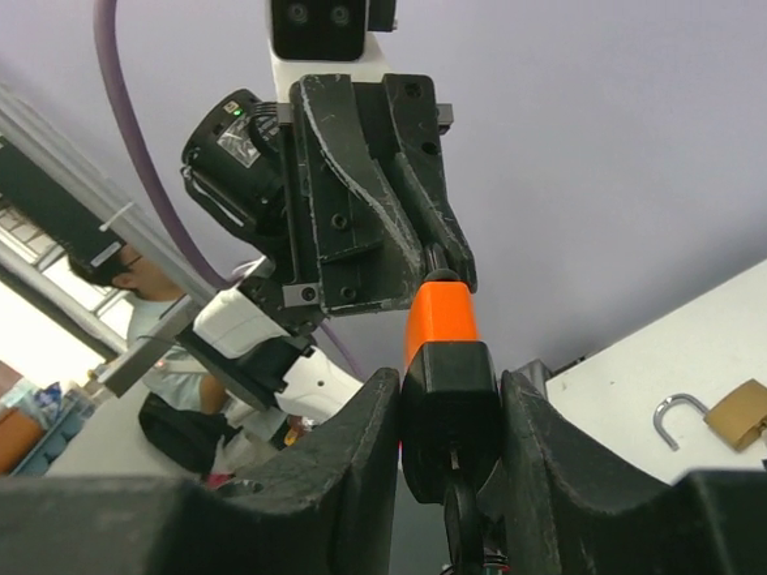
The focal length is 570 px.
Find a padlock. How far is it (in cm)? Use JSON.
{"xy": [751, 410], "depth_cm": 54.9}
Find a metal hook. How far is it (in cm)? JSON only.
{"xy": [678, 398], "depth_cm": 64.1}
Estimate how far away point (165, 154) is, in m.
0.689
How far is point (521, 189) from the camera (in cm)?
71.7
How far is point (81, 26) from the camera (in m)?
0.616
